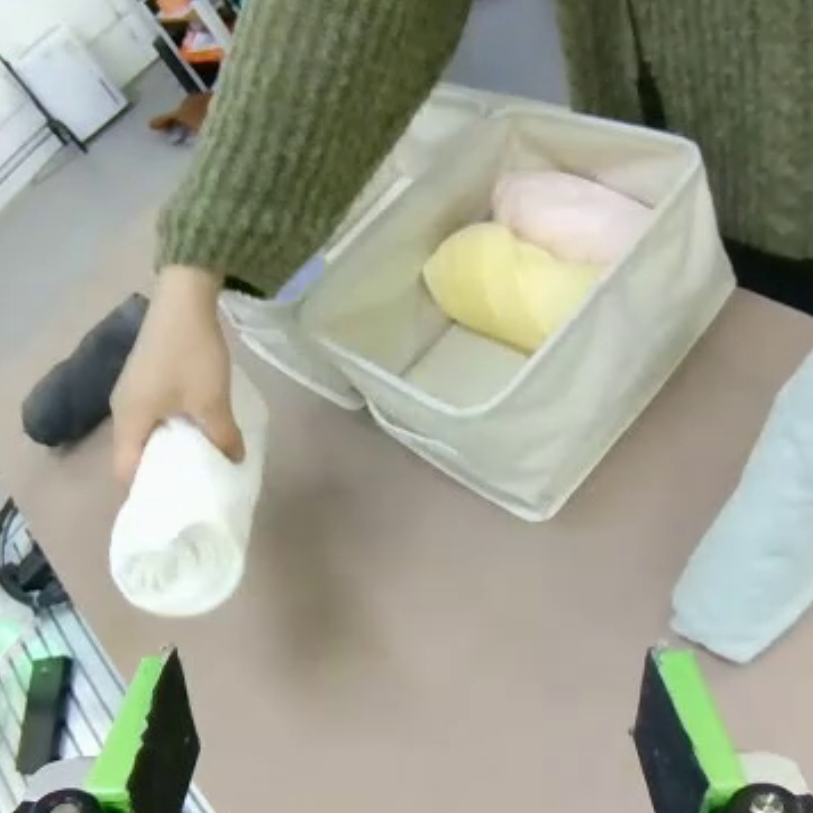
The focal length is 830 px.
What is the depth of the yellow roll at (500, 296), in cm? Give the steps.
Real span ≈ 8.8 cm
Edges: (485, 333), (525, 241)
Span in the image = sqrt((525 - 485)^2 + (333 - 241)^2) = 100 px
Distance = focal length * real span / span in the image = 830 * 8.8 / 100 = 73.0 cm
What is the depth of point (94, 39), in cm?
392.5
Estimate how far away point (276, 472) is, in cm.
76.0
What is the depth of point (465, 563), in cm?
62.3
